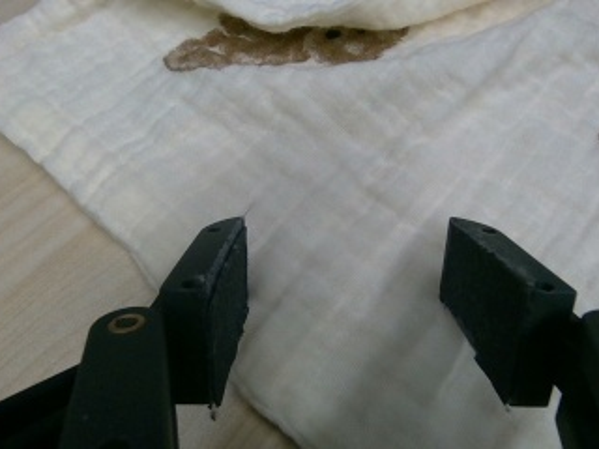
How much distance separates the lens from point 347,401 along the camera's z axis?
9.9cm

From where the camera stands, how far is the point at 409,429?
0.096m

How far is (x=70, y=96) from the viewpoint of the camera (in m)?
0.141

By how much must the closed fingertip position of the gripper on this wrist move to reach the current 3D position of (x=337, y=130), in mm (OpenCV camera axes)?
(-1, -37, 21)

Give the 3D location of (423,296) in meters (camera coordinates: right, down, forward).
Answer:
(0.034, 0.020, 0.109)

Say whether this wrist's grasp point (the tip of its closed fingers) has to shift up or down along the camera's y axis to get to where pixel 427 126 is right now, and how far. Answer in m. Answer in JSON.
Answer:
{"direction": "up", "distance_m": 0.039}

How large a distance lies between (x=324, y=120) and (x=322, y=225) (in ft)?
0.126

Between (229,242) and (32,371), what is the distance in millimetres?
66

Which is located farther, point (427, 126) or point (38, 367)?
point (427, 126)

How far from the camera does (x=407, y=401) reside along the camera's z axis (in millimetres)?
98

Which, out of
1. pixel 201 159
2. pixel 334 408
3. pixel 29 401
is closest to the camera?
pixel 29 401

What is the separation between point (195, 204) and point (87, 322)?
0.043 meters

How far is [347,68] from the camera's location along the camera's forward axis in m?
0.144

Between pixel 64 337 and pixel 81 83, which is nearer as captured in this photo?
pixel 64 337

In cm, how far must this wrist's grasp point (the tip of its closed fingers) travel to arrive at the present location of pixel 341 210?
1.3

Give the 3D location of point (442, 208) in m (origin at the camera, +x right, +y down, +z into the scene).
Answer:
(0.043, -0.005, 0.120)

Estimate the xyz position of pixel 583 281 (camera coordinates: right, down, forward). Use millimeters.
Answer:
(78, 16, 109)

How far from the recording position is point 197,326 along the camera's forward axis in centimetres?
6.7

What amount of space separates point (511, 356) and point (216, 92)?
11.9 centimetres

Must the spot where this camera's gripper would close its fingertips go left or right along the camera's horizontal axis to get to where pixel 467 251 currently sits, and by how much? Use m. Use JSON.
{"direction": "right", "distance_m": 0.021}

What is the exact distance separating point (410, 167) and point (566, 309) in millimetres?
70

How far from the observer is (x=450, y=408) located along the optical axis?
3.82 inches

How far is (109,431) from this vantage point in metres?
0.046

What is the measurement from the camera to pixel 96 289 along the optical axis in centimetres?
11.2

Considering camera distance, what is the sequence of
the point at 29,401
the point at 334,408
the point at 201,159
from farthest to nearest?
the point at 201,159 > the point at 334,408 > the point at 29,401

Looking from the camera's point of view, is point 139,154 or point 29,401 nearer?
point 29,401

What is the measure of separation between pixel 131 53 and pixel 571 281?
0.163 m
